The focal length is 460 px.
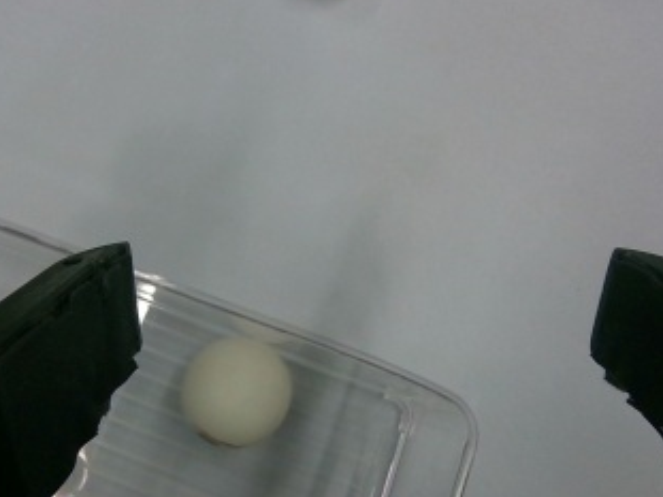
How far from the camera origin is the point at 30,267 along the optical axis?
0.660ft

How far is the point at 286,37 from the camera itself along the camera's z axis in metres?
0.24

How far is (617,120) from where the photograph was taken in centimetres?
24.0

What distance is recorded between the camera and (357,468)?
0.19 m

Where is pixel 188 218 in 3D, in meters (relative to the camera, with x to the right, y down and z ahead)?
(-0.066, -0.014, 0.211)

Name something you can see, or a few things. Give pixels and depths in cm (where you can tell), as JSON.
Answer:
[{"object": "clear plastic tray", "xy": [425, 417]}, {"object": "white ball", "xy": [235, 389], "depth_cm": 16.5}]

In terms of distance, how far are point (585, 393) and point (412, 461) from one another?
83 millimetres

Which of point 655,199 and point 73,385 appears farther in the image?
point 655,199

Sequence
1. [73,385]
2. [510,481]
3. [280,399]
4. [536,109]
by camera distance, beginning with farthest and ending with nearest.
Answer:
[536,109] → [510,481] → [280,399] → [73,385]

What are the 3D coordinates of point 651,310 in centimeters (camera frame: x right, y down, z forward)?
(5.0, 1.0, 7.4)

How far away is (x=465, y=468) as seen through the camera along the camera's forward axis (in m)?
0.19

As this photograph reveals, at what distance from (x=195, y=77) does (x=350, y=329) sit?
146 millimetres

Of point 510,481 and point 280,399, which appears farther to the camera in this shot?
point 510,481

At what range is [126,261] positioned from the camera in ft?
0.28

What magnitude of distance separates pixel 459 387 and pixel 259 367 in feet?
0.29

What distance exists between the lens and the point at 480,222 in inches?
8.71

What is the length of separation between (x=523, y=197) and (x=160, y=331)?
0.18 metres

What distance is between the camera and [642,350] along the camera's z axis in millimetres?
75
